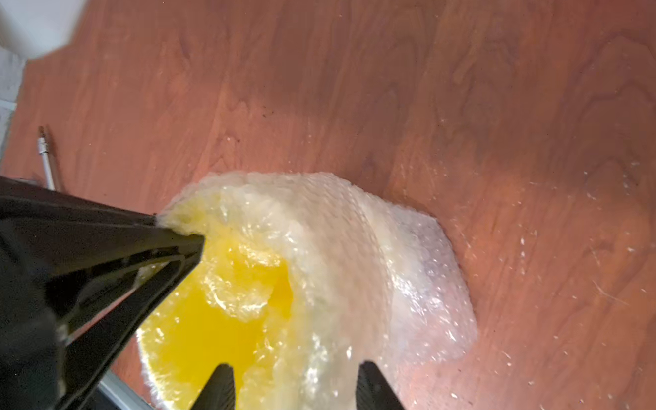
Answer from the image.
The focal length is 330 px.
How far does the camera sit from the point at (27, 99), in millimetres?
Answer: ~404mm
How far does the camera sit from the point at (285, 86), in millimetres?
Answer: ~293mm
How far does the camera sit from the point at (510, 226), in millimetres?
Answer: ~241mm
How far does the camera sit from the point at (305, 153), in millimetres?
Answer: ~286mm
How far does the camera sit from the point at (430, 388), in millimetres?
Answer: ~254mm
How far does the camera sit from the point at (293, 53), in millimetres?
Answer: ~292mm
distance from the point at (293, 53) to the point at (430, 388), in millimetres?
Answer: ~273mm
